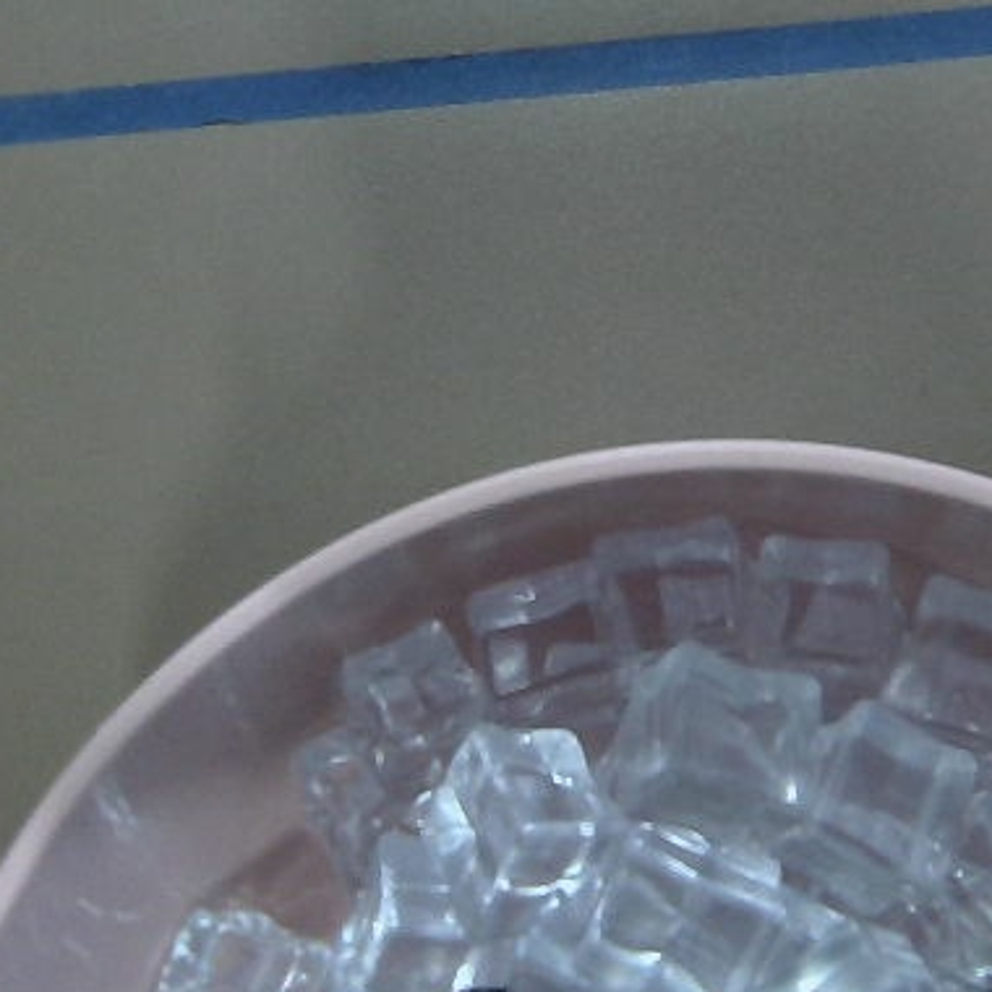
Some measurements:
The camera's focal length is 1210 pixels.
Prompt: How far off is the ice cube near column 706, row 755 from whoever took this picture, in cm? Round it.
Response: 18 cm.

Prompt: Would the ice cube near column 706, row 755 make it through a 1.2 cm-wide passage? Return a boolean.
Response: False

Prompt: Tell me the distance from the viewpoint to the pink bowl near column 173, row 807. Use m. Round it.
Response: 0.17 m.

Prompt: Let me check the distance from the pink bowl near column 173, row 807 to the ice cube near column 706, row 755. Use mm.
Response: 77 mm.

